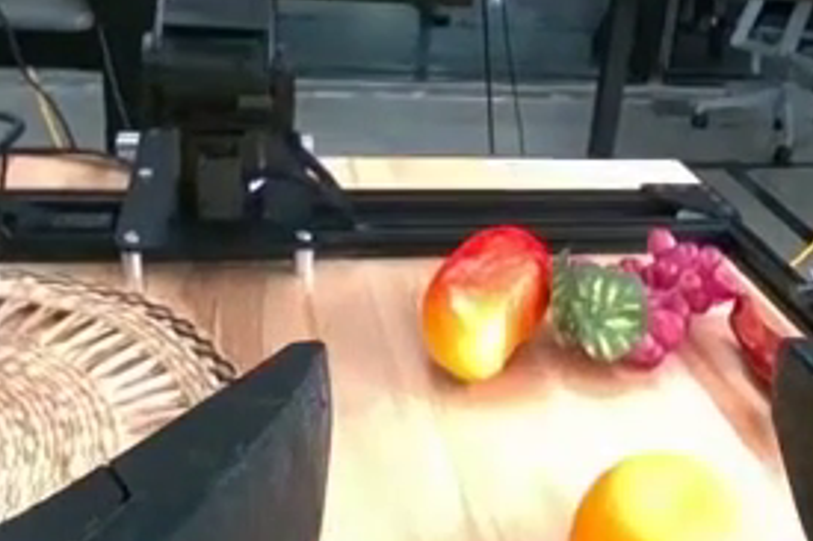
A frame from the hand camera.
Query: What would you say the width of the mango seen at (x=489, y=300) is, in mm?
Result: 62 mm
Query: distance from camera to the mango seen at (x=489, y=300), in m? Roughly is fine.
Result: 0.52 m
